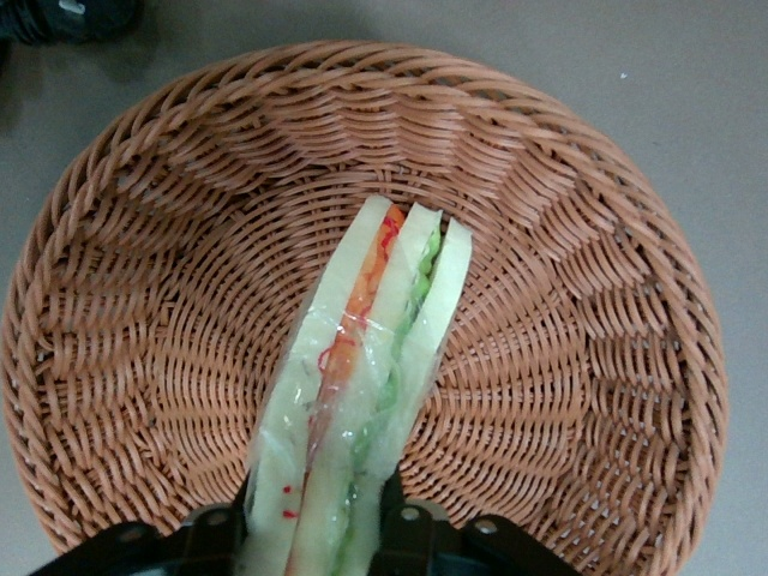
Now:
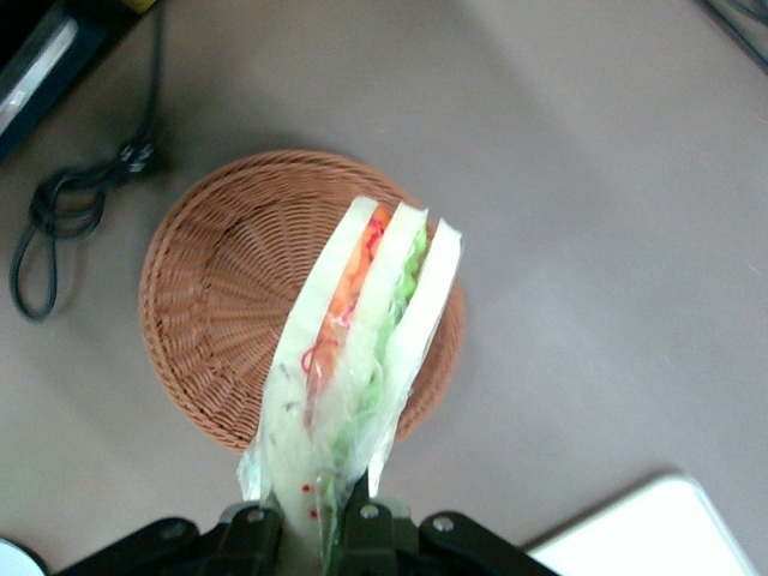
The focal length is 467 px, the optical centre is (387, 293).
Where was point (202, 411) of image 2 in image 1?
hidden
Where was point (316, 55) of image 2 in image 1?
out of view
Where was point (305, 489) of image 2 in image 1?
moved
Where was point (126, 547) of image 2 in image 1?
on the gripper
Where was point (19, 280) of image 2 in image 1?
out of view
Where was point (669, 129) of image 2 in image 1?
out of view
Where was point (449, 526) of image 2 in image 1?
on the gripper
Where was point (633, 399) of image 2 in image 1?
out of view
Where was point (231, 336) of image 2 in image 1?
[195, 402]
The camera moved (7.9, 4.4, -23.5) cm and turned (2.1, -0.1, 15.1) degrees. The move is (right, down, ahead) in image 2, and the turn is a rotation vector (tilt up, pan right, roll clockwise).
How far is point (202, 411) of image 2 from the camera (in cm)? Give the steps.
Same point in image 1: hidden, so can't triangulate
Estimated depth ≈ 44.6 cm
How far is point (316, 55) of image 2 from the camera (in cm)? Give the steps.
Same point in image 1: out of view, so can't triangulate
Estimated depth ≈ 43.0 cm
